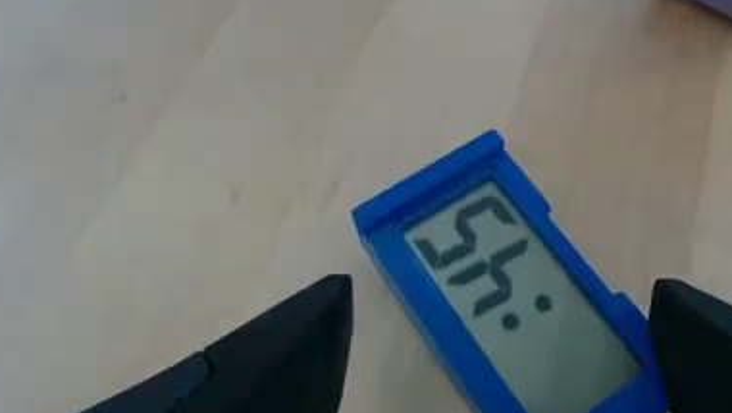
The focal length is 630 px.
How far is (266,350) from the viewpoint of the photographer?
0.08m

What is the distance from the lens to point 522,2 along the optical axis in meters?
0.17

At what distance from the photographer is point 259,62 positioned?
0.582ft

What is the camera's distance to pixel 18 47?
8.07 inches

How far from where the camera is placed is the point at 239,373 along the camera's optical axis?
0.236 ft

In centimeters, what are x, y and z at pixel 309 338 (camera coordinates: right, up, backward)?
(-0.7, -1.8, -8.5)

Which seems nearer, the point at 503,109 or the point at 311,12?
the point at 503,109

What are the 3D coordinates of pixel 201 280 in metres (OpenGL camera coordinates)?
(-0.037, -0.017, -0.147)

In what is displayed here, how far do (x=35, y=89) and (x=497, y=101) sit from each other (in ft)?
0.44

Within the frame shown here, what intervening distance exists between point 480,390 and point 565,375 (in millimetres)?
15

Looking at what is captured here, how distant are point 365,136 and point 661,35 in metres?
0.08

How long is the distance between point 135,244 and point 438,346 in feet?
0.27

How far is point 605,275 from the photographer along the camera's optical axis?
4.85 inches

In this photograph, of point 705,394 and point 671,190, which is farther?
point 671,190

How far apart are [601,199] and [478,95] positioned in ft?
0.14

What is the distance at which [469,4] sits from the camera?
0.557ft

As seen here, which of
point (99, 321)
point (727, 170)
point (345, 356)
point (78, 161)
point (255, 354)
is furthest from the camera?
point (78, 161)

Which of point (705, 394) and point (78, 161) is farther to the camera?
point (78, 161)

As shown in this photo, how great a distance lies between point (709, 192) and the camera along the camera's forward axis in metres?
0.13

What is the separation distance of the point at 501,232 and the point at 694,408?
47 millimetres

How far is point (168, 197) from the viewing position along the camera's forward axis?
0.528 ft

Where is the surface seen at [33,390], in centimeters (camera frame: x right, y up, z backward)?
(-7.1, -4.0, -14.4)

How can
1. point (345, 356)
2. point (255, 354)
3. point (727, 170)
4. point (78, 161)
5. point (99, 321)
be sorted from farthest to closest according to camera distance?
point (78, 161)
point (99, 321)
point (727, 170)
point (345, 356)
point (255, 354)
